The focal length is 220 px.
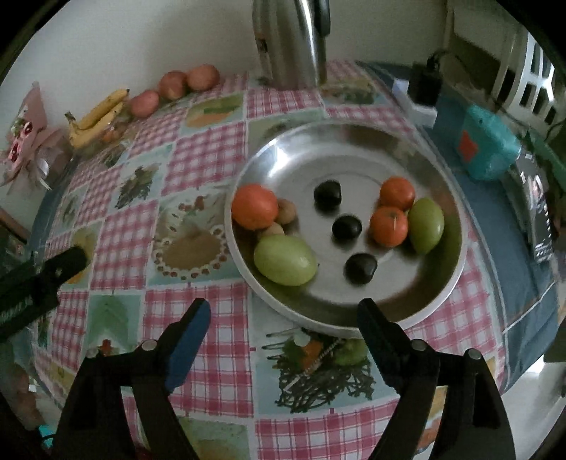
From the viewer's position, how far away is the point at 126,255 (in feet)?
0.747

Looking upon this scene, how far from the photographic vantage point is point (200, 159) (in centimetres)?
27.2

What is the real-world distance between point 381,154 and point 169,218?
0.269 m

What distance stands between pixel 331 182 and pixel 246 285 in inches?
4.97

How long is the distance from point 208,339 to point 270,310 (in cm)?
6.3

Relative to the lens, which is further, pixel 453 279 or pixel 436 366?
pixel 453 279

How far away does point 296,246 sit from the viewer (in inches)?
6.45

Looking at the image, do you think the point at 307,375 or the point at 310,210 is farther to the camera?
the point at 310,210

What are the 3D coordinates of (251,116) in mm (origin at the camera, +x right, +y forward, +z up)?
(-48, 297, 198)

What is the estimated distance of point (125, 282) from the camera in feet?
0.695

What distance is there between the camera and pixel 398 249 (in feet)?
0.606

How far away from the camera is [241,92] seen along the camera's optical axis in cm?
34.2

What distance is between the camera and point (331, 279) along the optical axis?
0.184 meters

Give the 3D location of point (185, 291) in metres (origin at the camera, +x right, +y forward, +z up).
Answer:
(-0.096, 0.199, -0.048)

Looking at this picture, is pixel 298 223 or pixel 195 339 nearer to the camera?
pixel 195 339

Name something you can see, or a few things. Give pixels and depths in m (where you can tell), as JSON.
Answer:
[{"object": "teal box", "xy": [490, 141]}, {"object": "steel plate", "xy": [354, 156], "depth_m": 0.235}, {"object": "power strip", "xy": [426, 115], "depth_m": 0.238}]

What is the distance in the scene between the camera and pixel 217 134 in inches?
11.46
